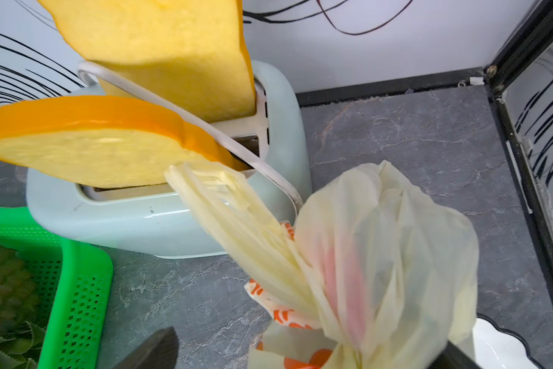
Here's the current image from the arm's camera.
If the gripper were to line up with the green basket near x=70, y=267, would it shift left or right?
left
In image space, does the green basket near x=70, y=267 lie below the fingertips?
no
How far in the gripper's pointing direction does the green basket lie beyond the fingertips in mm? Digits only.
124
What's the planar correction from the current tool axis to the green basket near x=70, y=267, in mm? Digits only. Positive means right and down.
[-221, 78]
